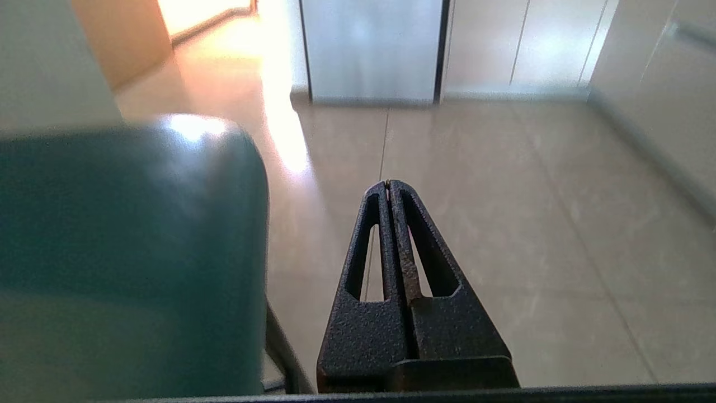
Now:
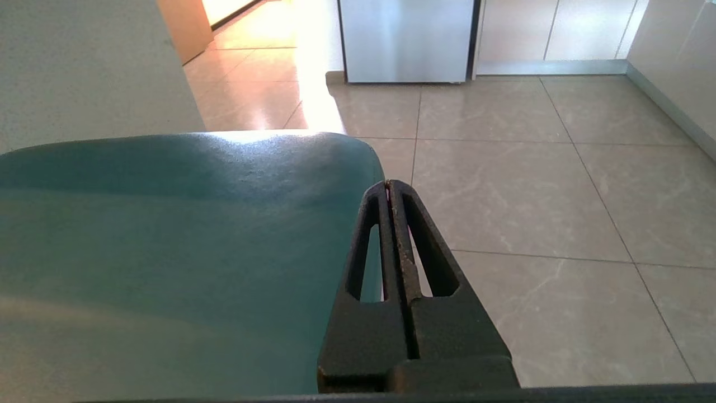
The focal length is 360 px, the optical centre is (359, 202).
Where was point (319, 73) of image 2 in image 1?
[283, 90]
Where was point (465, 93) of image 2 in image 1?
[433, 114]
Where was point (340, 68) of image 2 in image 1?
[304, 83]
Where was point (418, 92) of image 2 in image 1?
[385, 111]
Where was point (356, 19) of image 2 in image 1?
[320, 35]
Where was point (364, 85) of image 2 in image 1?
[330, 103]
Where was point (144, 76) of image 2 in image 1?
[46, 85]
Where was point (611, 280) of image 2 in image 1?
[588, 316]
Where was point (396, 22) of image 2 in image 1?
[362, 40]
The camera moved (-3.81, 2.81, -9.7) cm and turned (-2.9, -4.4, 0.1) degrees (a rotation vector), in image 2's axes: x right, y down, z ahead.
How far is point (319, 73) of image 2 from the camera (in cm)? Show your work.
In image 1: (283, 90)
Lens distortion: small
With the camera's turn undone = (283, 90) rotated by (2.9, 4.4, -0.1) degrees = (310, 71)
Shift in x = 310 - 319 = -9 px, too small to triangulate
Depth by eye ≈ 206.3 cm
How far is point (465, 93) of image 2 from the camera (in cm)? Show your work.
In image 1: (433, 114)
Lens distortion: small
With the camera's turn undone = (433, 114) rotated by (2.9, 4.4, -0.1) degrees = (463, 92)
Shift in x = 463 - 465 = -2 px, too small to triangulate
Depth by eye ≈ 173.4 cm
